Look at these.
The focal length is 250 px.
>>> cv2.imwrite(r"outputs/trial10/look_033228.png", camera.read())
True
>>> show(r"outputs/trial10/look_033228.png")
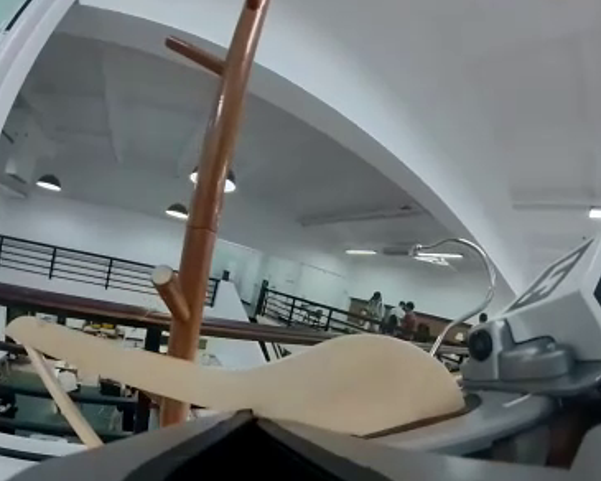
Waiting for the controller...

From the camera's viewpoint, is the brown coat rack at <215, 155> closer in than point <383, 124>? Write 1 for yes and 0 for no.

1

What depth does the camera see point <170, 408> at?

The distance from the camera to point <170, 408> is 0.21 metres.

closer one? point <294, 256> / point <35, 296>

Of point <294, 256> and point <35, 296>, the shallower in depth is point <35, 296>.

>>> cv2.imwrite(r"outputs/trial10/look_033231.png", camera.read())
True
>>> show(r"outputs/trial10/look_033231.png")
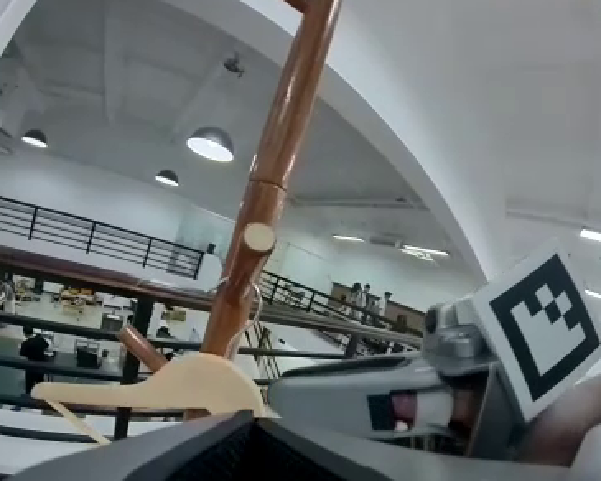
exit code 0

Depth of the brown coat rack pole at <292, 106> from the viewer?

The picture puts the brown coat rack pole at <292, 106> at a depth of 0.20 metres.

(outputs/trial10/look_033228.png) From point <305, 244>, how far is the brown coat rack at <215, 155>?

The Euclidean distance from point <305, 244> to the brown coat rack at <215, 155> measures 7.18 metres.

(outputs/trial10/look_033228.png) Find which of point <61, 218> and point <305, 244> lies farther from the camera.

Measured from the camera, the farther of point <61, 218> and point <305, 244> is point <305, 244>.

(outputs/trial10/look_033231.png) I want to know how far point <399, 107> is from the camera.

The estimated depth of point <399, 107> from the camera is 1.59 metres.

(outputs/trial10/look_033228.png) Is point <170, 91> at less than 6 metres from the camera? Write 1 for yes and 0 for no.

1

